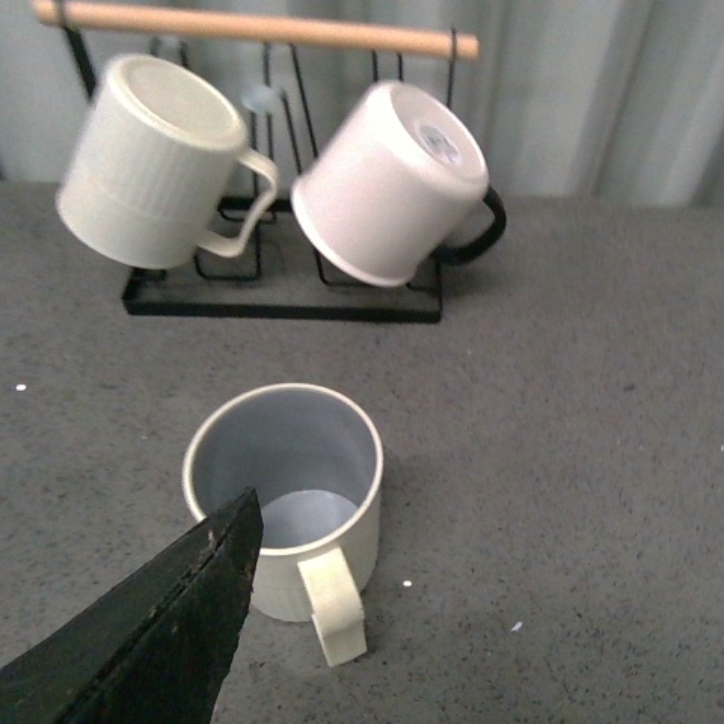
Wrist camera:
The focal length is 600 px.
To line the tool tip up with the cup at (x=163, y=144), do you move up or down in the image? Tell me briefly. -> Up from the camera's view.
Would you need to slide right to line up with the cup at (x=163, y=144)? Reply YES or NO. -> NO
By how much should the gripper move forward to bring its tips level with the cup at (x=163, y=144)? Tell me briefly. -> About 25.3 cm.
